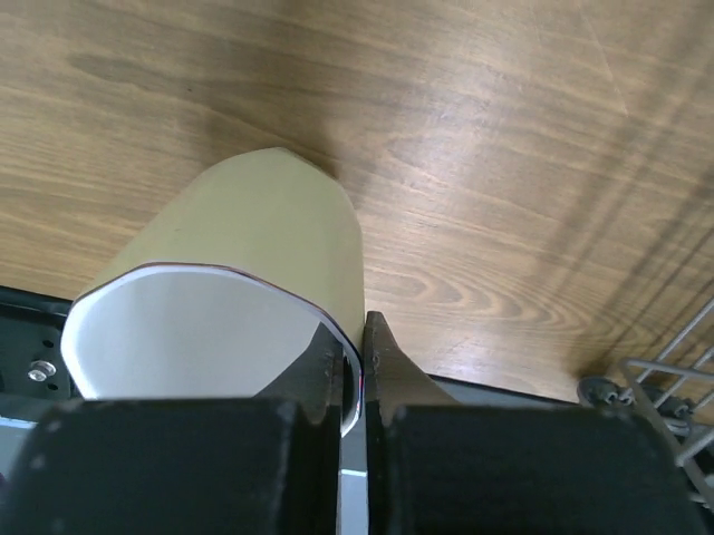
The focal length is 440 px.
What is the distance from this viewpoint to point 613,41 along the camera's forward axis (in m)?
0.178

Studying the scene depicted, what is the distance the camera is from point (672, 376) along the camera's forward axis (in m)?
0.293

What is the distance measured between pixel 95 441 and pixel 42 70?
0.663 feet

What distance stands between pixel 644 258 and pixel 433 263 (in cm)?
12.1

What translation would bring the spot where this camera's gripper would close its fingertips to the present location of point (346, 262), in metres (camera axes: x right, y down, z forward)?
(-0.002, -0.019, -0.010)

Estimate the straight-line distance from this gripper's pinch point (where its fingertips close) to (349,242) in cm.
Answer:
2.7

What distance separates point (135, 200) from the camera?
0.210 meters

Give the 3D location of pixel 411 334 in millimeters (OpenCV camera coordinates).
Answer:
(33, 43, 271)

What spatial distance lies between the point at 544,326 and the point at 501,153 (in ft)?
0.406

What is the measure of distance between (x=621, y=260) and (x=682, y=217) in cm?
3.6

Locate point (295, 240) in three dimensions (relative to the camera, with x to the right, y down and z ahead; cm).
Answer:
(-1.8, -0.7, 12.4)

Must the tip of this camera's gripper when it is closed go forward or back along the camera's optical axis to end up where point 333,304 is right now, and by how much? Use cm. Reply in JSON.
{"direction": "back", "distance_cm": 3.6}

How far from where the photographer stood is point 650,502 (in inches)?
1.14

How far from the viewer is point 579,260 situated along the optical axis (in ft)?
0.796

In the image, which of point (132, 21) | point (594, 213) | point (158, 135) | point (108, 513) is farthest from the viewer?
point (594, 213)

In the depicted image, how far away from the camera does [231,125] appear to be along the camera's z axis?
0.192m

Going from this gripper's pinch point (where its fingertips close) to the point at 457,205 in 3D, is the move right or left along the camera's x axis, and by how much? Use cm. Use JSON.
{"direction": "right", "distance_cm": 5.2}

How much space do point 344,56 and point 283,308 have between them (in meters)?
0.105

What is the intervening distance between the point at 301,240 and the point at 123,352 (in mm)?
65

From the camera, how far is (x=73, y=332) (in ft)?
0.357

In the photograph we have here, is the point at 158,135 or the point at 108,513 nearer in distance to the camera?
the point at 108,513

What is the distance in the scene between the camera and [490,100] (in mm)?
190

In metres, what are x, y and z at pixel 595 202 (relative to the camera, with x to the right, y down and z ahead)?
(0.122, -0.033, 0.222)

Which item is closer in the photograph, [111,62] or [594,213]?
[111,62]

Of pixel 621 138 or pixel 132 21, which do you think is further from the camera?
pixel 621 138

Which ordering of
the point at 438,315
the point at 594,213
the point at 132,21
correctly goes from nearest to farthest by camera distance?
the point at 132,21, the point at 594,213, the point at 438,315

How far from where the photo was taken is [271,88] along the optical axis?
0.601 feet
